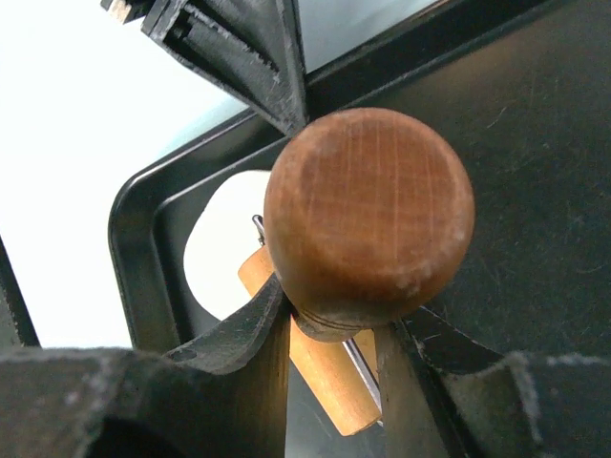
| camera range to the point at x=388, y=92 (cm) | 21.6 |
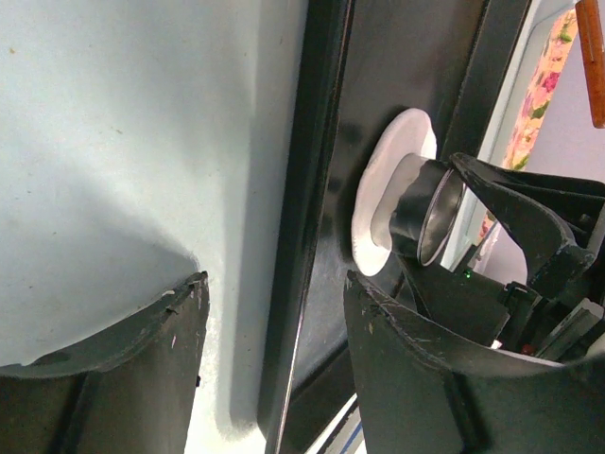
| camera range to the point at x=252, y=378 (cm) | 21.7 |
